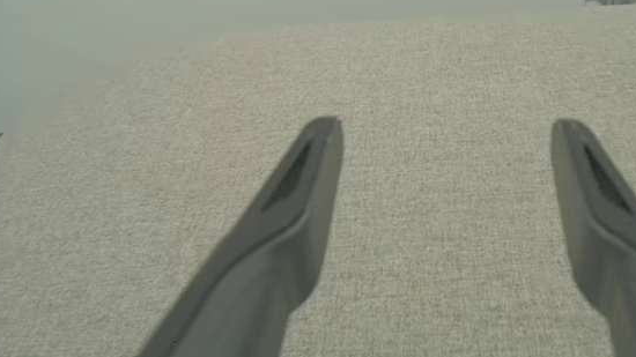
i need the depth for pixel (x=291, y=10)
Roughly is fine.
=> 79 centimetres
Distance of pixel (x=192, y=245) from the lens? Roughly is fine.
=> 29 centimetres
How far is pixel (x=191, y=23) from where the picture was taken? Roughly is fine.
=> 83 centimetres
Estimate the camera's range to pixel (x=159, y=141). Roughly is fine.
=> 37 centimetres
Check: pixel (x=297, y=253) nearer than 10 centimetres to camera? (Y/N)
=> Y
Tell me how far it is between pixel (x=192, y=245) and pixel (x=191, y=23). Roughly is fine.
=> 61 centimetres
